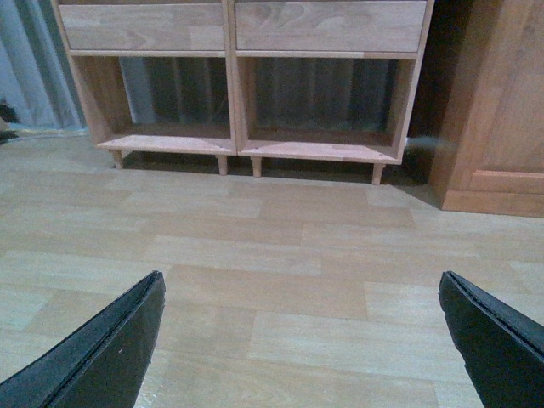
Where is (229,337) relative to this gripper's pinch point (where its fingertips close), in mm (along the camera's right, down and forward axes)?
(-94, 245, 593)

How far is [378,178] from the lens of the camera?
1.238m

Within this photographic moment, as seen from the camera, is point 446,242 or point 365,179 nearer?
point 446,242

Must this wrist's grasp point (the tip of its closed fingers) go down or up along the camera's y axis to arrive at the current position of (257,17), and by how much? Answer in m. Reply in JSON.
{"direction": "up", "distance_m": 0.606}

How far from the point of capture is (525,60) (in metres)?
0.874

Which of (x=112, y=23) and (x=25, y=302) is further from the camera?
(x=112, y=23)

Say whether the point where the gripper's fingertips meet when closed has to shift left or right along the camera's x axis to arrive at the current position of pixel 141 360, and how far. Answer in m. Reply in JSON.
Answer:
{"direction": "left", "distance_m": 0.042}

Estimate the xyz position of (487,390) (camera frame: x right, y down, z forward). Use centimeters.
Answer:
(5.3, 4.5, 8.2)

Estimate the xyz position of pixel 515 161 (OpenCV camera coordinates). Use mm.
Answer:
(738, -142, 1016)

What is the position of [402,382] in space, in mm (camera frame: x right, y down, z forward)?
(236, 318, 608)

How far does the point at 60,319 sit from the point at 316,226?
26.87 inches

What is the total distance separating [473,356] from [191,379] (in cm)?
63.1

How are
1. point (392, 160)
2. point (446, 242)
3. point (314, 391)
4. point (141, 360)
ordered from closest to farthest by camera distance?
point (141, 360)
point (314, 391)
point (446, 242)
point (392, 160)

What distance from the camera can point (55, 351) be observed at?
6.7 cm

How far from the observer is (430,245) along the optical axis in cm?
93.1

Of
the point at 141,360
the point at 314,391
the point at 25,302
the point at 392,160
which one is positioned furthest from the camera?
the point at 392,160

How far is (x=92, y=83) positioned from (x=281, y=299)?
1.123 meters

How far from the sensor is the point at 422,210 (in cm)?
108.7

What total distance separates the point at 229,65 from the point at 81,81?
0.580 metres

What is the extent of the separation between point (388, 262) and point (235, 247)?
407mm

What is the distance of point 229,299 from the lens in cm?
78.2

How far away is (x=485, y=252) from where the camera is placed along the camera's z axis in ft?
2.951

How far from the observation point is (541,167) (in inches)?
39.87

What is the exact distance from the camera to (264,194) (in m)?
1.188

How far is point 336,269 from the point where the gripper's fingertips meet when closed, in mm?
788

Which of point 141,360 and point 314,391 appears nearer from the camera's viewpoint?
point 141,360

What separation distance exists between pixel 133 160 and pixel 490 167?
130.2 cm
